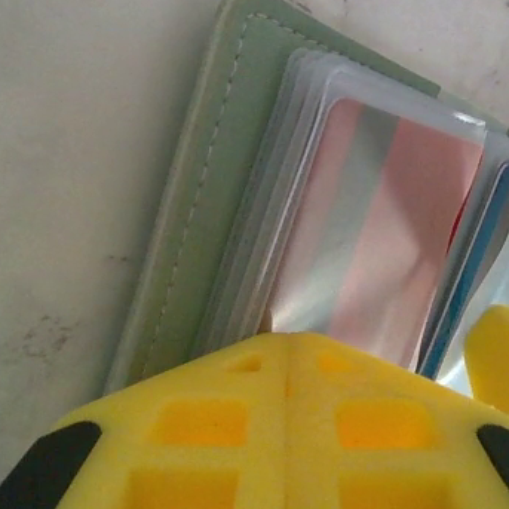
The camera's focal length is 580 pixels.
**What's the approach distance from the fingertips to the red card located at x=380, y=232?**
Approx. 1.9 centimeters

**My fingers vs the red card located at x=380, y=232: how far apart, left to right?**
1.7 centimeters to the right

